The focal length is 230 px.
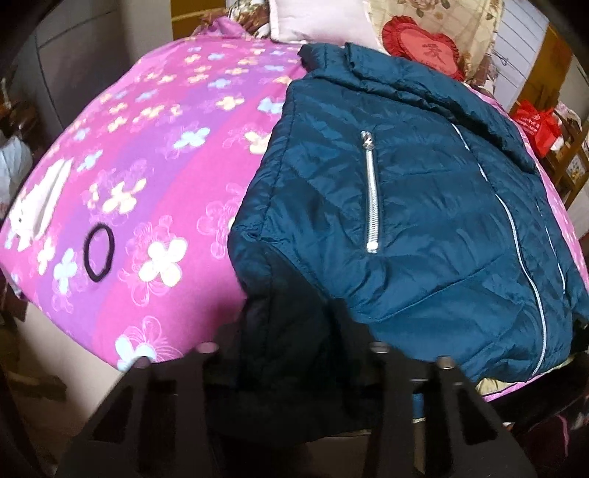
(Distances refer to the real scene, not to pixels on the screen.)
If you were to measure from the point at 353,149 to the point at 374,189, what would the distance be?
0.05 metres

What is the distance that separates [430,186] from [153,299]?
0.745 feet

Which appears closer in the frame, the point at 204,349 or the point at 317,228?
the point at 204,349

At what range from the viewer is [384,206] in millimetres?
147

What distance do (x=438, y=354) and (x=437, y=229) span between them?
0.09m

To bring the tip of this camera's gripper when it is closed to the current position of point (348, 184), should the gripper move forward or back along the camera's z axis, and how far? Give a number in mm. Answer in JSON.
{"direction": "forward", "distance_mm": 22}

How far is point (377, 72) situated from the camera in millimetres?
257

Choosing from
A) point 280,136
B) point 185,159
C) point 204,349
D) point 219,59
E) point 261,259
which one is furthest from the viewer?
point 219,59

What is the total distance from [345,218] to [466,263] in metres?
0.10

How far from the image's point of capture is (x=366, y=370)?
0.07 meters

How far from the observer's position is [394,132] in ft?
0.68

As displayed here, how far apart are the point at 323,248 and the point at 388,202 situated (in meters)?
0.07

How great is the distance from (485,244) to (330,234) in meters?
0.14

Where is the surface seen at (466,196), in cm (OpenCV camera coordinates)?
(16.1, -4.7, 16.3)

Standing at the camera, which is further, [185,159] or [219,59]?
[219,59]

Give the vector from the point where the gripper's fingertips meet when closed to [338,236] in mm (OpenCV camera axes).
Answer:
(26, -40, 0)

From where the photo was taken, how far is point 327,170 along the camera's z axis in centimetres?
15.3

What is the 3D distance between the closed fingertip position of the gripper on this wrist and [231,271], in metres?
0.04

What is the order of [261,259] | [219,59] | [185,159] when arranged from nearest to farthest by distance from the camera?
[261,259] → [185,159] → [219,59]

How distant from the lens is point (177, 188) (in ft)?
0.55

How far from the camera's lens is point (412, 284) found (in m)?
0.12

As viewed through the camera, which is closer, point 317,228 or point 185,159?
point 317,228

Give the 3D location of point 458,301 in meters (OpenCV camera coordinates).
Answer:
(0.104, 0.035, 0.113)

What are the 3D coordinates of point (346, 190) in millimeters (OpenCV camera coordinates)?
(35, -38, 149)

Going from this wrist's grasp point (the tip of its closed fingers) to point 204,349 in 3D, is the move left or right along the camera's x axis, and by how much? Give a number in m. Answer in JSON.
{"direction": "left", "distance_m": 0.033}

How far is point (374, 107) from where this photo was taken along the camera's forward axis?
23.4 centimetres

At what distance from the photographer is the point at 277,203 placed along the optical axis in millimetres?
129
